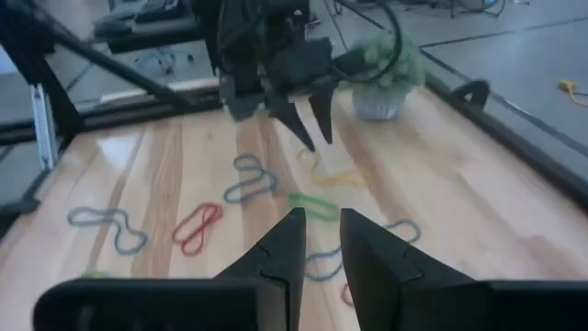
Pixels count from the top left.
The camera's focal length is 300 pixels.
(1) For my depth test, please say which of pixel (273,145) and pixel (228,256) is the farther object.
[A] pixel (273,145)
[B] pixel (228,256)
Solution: A
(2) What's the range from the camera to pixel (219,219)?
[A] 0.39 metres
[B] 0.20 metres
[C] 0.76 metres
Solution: A
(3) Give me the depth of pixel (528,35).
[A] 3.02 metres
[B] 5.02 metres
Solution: A
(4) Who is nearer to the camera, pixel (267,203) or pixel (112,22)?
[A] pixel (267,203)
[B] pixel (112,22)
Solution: A
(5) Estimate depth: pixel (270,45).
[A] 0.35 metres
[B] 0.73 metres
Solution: A
